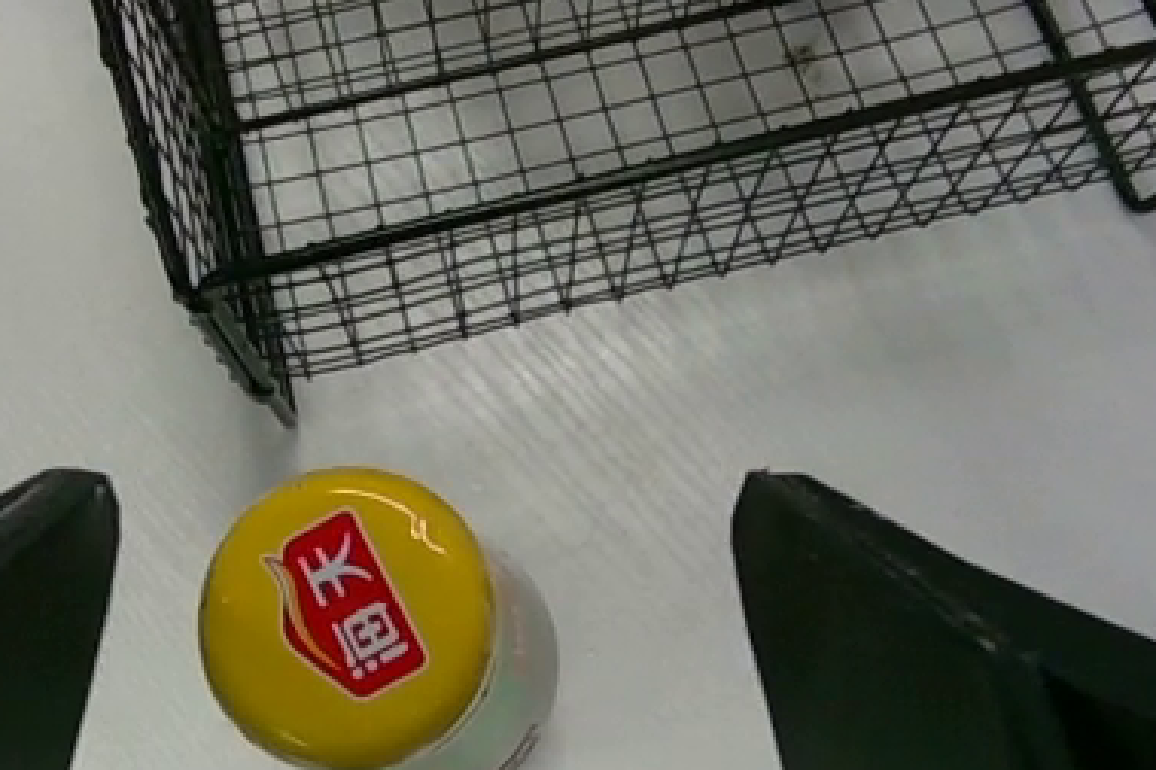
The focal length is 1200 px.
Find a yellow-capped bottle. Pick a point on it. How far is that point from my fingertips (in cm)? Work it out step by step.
Where the fingertips would meet: at (419, 498), depth ≈ 14.9 cm
Yellow-capped bottle: at (378, 652), depth ≈ 12.7 cm
Forward = object depth - fingertip depth = 12.7 - 14.9 = -2.2 cm
Right of the fingertips ≈ -0.4 cm
Down from the fingertips ≈ 1.3 cm
Straight-line distance = √(forward² + right² + down²) = √((-2.2)² + (-0.4)² + 1.3²) = 2.6 cm
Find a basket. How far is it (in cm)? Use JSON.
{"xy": [451, 77], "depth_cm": 35.6}
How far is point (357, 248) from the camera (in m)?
0.222
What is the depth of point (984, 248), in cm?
33.2
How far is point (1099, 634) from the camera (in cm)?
8.9
